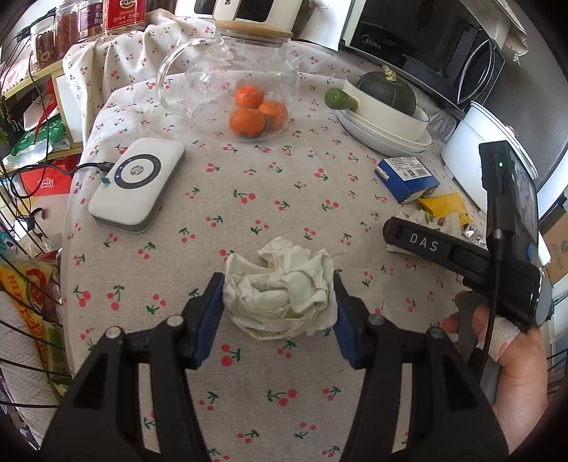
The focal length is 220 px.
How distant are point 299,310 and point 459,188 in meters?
0.450

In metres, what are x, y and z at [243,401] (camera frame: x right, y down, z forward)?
(-0.018, 0.102, 0.093)

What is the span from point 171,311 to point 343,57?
1.370 feet

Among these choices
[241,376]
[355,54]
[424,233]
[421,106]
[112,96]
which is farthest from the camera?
[421,106]

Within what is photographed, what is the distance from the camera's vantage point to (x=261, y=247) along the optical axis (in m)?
0.155

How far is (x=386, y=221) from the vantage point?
0.197 metres

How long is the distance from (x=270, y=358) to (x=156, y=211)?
128 millimetres

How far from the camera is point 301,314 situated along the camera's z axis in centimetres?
10.5

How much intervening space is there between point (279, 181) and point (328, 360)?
154mm

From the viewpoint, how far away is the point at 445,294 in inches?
6.74

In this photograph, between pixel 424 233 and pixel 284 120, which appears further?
pixel 284 120

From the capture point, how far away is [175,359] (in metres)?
0.054

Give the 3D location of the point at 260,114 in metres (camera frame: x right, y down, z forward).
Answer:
(-0.016, -0.118, 0.215)

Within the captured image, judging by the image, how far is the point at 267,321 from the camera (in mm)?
102

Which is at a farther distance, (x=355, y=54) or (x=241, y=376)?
(x=355, y=54)

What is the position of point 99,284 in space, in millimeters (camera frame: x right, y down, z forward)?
(-116, 41, 107)

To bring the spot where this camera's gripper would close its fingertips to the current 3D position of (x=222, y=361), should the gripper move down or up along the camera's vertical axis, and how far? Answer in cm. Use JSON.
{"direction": "down", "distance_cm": 4.4}

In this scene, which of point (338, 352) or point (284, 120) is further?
point (284, 120)

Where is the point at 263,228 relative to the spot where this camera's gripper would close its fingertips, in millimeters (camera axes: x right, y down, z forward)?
(-8, -31, 34)

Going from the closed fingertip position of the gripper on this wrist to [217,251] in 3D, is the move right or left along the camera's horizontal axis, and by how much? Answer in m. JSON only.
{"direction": "left", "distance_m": 0.039}

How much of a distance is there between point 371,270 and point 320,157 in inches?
5.53

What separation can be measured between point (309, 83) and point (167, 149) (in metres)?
0.267

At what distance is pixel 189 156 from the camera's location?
19.0 centimetres

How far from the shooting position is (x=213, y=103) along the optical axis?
0.203 metres

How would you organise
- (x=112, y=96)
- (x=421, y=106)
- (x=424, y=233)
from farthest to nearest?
(x=421, y=106)
(x=112, y=96)
(x=424, y=233)

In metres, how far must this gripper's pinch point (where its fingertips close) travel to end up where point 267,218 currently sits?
0.057

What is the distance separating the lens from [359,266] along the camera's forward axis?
0.544ft
